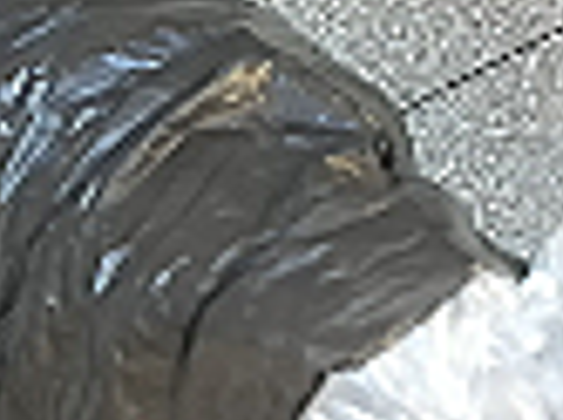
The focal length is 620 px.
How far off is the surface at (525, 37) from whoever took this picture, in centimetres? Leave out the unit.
104.1
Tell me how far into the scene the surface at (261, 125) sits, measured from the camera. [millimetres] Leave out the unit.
164
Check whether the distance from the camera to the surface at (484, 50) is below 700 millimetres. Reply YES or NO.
NO
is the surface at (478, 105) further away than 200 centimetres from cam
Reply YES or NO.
NO
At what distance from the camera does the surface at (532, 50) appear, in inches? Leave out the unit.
41.0
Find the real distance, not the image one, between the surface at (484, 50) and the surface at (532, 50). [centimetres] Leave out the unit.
8.9
